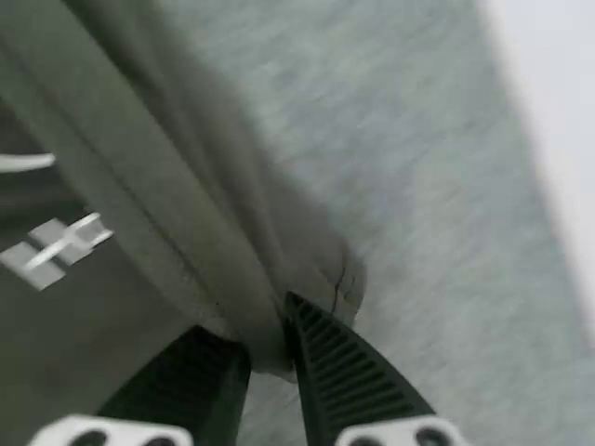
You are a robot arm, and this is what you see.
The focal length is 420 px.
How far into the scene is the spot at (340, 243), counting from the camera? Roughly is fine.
About 9 in from the camera.
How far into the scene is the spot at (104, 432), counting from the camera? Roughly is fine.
About 3 in from the camera.
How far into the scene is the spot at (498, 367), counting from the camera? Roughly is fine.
About 12 in from the camera.
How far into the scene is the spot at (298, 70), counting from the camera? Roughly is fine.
About 8 in from the camera.
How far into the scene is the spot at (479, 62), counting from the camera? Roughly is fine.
About 10 in from the camera.
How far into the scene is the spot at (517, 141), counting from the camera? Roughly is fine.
About 11 in from the camera.
